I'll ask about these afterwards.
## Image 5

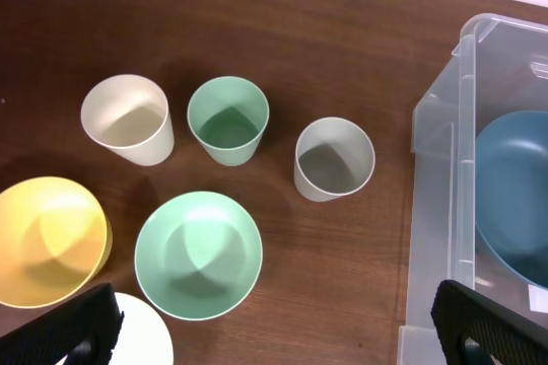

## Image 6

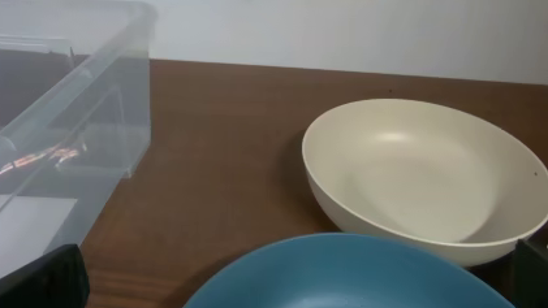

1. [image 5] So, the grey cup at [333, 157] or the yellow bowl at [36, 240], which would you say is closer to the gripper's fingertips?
The grey cup
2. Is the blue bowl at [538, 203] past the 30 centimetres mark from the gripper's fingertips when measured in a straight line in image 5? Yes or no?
Yes
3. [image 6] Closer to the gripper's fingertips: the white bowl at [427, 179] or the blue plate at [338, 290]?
The blue plate
